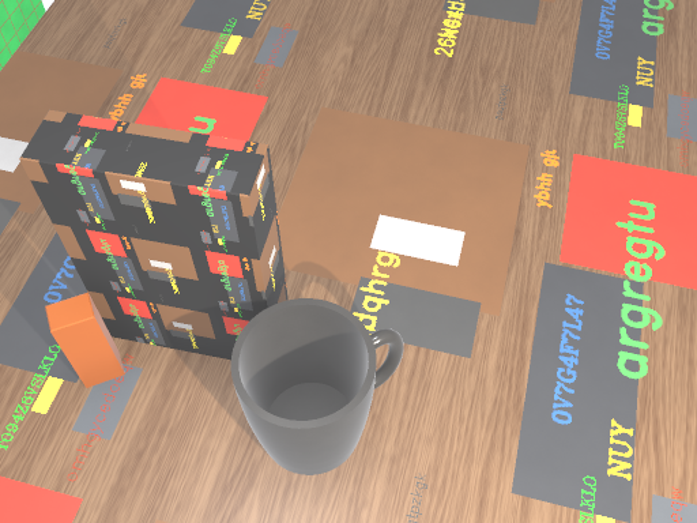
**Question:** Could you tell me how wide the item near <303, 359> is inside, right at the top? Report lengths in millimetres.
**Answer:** 77

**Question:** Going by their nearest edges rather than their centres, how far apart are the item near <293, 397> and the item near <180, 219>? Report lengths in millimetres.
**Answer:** 8

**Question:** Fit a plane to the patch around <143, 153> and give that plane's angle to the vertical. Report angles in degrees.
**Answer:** 90

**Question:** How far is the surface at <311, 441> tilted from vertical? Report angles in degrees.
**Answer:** 2

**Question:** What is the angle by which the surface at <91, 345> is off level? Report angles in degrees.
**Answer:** 90

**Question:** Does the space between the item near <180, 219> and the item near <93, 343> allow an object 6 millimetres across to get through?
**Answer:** Yes

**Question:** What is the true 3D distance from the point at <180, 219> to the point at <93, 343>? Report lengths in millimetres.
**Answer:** 138

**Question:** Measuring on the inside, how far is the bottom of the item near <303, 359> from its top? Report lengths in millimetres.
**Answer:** 94

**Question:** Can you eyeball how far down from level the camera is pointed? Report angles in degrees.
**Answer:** 55

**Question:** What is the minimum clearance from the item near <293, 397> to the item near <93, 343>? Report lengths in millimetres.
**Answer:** 99

